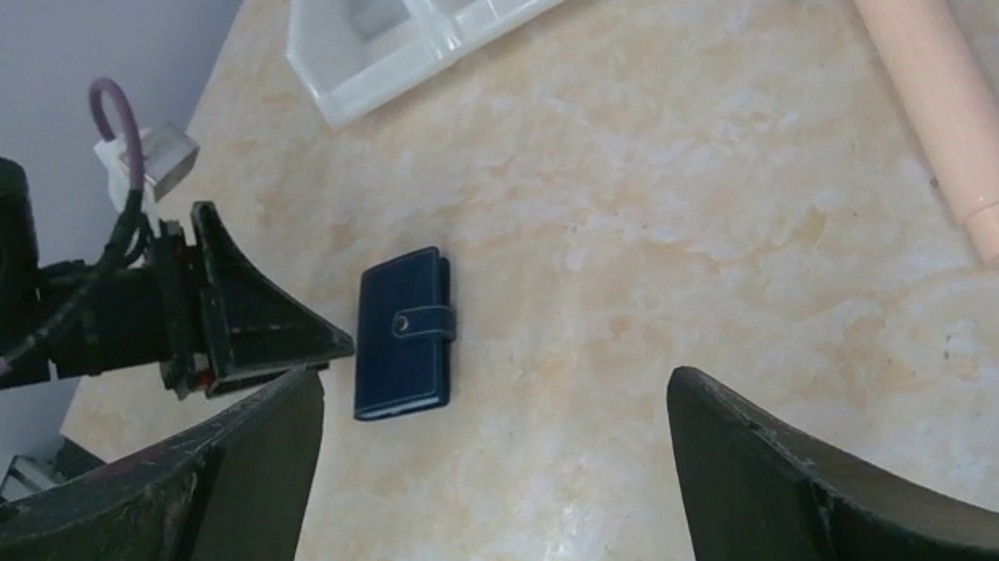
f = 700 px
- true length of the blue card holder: 10.8 cm
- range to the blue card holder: 45.1 cm
